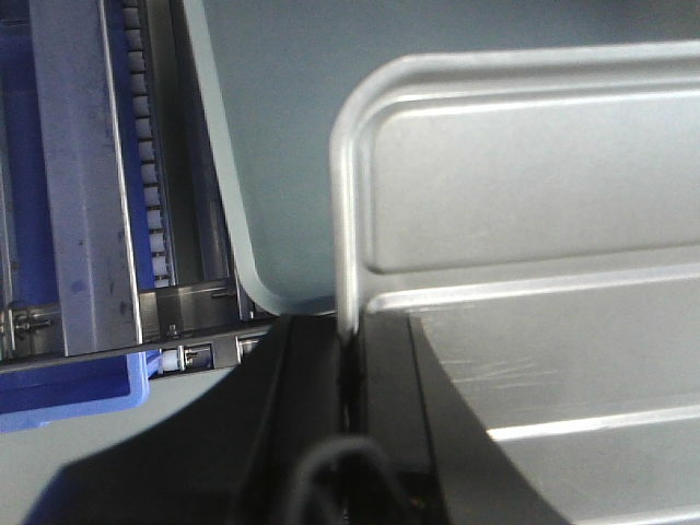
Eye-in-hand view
Prompt: Am I right that pixel column 32, row 25 is closer to the camera than pixel column 681, row 386, or not? True or false?
Response: False

Prompt: how far away is the tray at column 525, row 220 from the camera in this shot
Measure in inches.
Response: 5.2 in

Prompt: Which sits in front relative to the camera, pixel column 487, row 123 or pixel column 681, row 365?
Response: Pixel column 487, row 123

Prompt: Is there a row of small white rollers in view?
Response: Yes, on the left side.

Prompt: Camera distance of pixel column 621, row 257? Measure in inches.
Response: 5.4 in

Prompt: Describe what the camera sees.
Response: A pale grey, tray-like surface with raised ridges fills much of the right side, with dark gripper fingers at the bottom. On the left are metal rails, a row of small white rollers and some blue plastic parts. A smooth grey-green surface with a pale rim lies behind them.

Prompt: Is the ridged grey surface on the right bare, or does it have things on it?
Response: The part of it that can be seen is bare.

